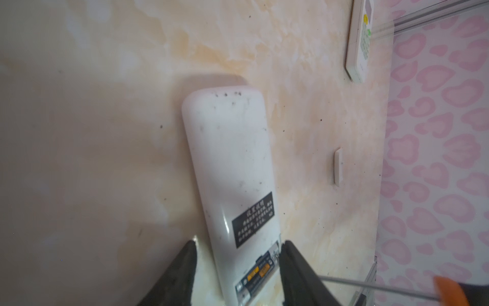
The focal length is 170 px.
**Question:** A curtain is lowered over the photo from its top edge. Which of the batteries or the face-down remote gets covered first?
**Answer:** the face-down remote

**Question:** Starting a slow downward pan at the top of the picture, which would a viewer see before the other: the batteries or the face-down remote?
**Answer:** the face-down remote

